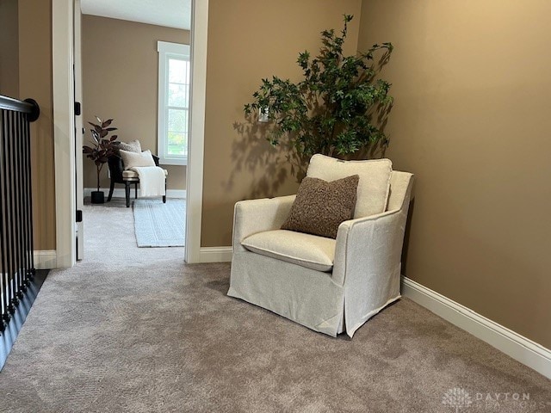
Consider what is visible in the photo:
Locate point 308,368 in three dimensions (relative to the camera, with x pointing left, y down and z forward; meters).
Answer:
(-0.14, 0.69, 1.79)

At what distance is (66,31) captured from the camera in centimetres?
264

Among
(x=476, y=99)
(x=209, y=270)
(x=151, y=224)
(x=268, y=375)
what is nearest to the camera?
(x=268, y=375)

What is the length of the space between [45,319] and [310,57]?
2.46 metres

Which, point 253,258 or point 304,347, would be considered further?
point 253,258

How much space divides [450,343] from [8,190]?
2.57m

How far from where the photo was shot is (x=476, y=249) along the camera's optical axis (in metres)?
2.22

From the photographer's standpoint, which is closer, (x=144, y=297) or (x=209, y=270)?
(x=144, y=297)

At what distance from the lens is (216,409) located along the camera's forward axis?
1483 mm

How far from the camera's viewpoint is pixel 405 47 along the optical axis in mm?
2754

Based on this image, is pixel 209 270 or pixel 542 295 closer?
pixel 542 295

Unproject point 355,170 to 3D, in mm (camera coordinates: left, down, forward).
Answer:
(-488, -219, 2584)

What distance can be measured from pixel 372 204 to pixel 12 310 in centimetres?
198

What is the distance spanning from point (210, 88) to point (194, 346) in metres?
1.80

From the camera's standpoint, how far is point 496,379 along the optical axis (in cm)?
179

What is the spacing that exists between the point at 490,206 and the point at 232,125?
1785mm

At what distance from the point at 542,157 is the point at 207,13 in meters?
2.22

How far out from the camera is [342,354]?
75.7 inches

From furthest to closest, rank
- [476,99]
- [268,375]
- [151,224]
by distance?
[151,224] > [476,99] > [268,375]

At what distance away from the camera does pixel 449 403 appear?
160 centimetres

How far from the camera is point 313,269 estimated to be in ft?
7.04

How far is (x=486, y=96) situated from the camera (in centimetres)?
216

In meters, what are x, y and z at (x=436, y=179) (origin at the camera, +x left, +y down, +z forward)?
(-0.95, -0.16, 2.49)
